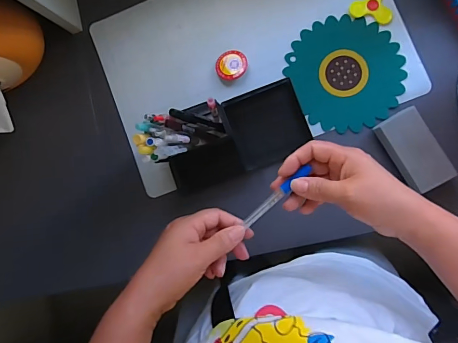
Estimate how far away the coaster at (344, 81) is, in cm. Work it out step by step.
Opposite edges: (283, 73), (407, 73)
Actual size ≈ 18.4 cm
Size in the image = 407 - 283 = 124 px
Focal length ≈ 370 px
Depth = focal length × actual size / size in the image = 370 × 18.4 / 124 = 54.9 cm
